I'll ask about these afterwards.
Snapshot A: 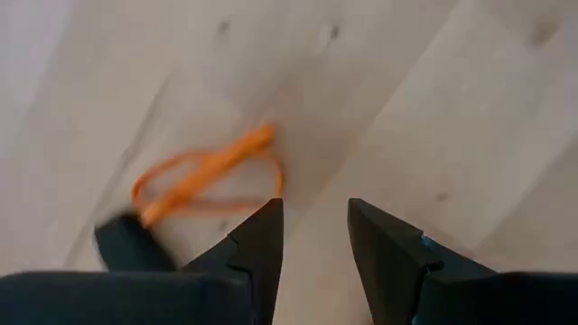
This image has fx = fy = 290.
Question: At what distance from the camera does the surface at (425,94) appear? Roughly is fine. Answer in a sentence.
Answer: Its depth is about 14 cm.

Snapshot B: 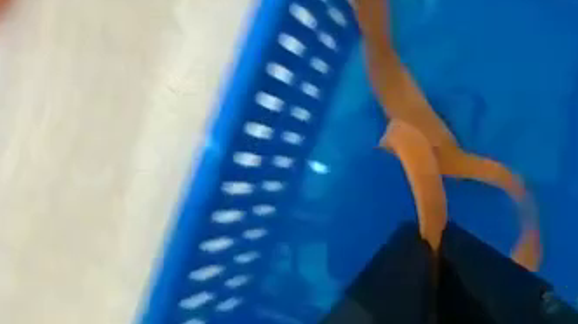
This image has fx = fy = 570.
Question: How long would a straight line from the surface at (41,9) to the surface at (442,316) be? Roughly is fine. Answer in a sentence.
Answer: I'd say 15 cm.

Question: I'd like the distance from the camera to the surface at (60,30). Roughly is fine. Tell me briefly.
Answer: 18 cm, roughly.

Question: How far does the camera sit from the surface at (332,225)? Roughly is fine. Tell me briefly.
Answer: Approximately 17 cm.

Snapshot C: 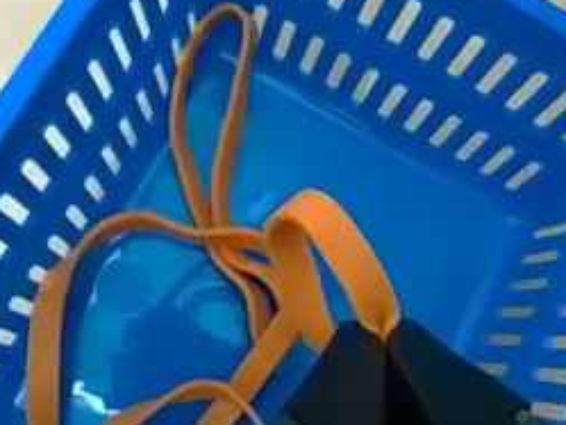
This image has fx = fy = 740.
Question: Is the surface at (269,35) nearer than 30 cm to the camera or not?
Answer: Yes.

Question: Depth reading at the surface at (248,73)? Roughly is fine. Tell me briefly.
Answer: Close to 17 cm.

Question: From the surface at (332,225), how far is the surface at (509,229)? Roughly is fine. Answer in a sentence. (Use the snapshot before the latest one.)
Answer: The distance is about 5 cm.

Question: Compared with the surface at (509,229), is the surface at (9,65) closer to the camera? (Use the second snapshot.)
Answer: No.

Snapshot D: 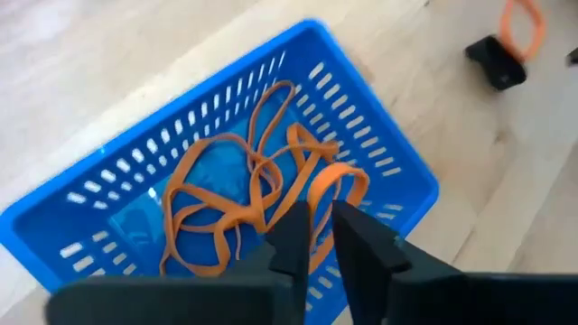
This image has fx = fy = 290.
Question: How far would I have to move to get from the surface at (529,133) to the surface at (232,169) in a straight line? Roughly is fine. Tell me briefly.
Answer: Approximately 27 cm.

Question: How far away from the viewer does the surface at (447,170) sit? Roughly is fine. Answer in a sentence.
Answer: I'd estimate 23 cm.

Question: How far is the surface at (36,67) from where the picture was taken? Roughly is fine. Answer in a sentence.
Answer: It's roughly 15 cm from the lens.

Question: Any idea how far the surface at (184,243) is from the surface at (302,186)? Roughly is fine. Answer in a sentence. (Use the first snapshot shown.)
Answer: It comes to 7 cm.

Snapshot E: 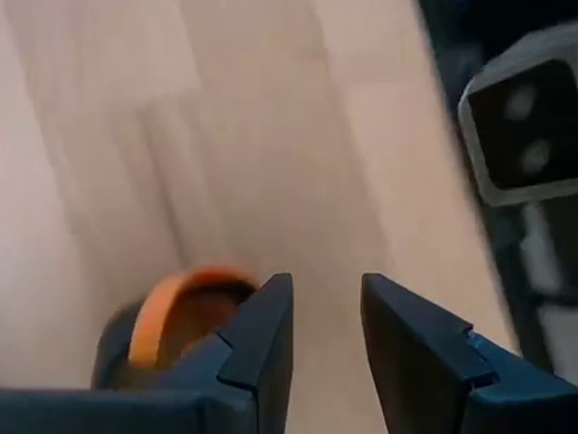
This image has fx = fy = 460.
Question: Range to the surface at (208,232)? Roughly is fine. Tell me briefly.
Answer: Roughly 13 cm from the viewpoint.

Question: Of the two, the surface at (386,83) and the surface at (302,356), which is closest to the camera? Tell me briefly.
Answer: Closer: the surface at (302,356)

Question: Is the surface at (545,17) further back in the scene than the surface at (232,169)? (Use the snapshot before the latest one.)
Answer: Yes.

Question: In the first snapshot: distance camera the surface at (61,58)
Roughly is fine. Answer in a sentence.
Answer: I'd estimate 13 cm.

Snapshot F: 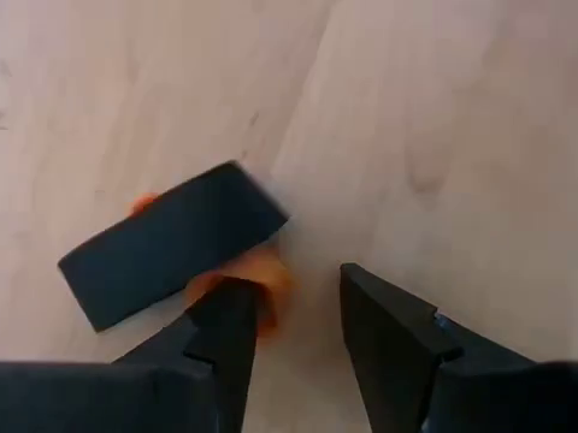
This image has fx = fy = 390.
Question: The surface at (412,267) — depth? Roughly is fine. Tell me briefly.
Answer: 9 cm from the camera.

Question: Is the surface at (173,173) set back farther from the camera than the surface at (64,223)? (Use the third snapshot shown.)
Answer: Yes.

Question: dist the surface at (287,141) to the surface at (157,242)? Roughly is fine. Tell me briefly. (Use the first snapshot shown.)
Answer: About 9 cm.

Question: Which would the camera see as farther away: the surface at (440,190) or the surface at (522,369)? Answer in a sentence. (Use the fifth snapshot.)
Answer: It's the surface at (440,190).

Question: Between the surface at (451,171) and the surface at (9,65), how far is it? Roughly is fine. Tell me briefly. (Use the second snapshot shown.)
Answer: Approximately 14 cm.

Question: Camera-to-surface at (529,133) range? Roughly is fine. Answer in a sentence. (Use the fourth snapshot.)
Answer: Its depth is about 27 cm.

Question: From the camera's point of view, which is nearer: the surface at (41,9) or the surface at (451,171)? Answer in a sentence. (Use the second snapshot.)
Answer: It's the surface at (451,171).

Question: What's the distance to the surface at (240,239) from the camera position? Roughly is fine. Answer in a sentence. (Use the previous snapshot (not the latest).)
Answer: The depth is 14 cm.

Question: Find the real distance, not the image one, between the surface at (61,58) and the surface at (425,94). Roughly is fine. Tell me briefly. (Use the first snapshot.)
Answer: Straight line: 17 cm.

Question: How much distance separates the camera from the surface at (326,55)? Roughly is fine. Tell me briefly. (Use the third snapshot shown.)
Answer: About 17 cm from the camera.

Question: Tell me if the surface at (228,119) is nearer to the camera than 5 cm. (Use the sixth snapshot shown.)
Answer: No.

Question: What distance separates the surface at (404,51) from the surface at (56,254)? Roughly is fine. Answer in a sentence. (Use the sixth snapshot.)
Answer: They're about 10 cm apart.

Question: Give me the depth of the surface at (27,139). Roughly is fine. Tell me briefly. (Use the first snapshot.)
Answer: Maybe 14 cm.

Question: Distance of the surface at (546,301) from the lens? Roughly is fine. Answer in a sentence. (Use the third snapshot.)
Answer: The camera is 15 cm from the surface at (546,301).

